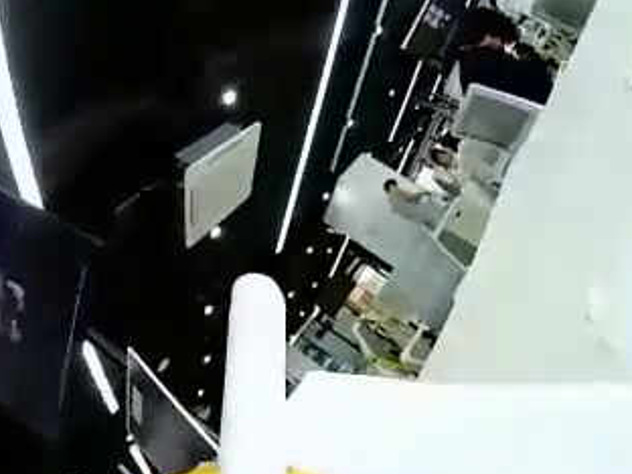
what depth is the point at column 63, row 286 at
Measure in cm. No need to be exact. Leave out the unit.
65
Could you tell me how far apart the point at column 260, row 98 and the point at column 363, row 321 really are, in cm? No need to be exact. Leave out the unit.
243
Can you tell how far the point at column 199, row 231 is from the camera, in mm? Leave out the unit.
3655
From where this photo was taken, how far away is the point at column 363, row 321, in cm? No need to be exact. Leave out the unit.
257
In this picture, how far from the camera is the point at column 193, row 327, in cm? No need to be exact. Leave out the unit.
505
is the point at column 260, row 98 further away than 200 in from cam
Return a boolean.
false
